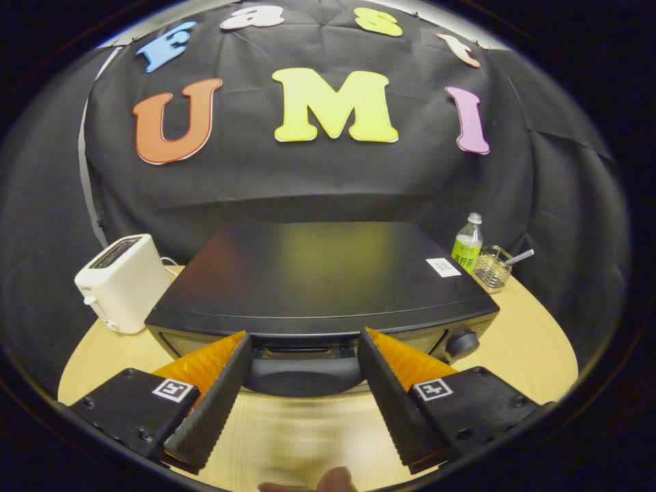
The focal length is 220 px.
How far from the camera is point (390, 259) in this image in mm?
240

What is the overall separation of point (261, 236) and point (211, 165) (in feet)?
1.233

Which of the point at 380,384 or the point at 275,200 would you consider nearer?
the point at 380,384

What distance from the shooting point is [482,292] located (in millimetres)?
177

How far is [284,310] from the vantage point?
165mm

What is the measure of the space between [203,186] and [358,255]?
49.3 cm

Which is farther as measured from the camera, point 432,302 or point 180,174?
point 180,174

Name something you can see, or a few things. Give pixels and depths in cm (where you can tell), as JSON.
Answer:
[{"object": "white toaster", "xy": [121, 281], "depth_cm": 25.5}, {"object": "black toaster oven", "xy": [321, 273], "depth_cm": 21.4}, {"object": "person", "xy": [335, 481]}, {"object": "wooden table", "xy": [533, 342]}, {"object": "small wire basket", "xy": [493, 267]}, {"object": "green-labelled bottle", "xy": [467, 244], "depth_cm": 38.4}]

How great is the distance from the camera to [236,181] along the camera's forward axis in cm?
52.2

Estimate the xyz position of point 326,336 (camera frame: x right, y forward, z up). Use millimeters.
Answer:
(0, 143, -73)

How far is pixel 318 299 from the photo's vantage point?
0.586ft

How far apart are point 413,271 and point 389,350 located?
0.408 feet

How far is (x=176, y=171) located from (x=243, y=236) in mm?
417

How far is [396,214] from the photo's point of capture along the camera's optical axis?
2.046 ft

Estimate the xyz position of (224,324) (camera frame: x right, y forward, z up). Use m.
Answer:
(-0.078, 0.145, -0.069)

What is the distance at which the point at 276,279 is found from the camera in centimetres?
20.2

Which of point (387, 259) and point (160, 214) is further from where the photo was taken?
point (160, 214)

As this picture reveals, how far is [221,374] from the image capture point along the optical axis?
0.079 metres
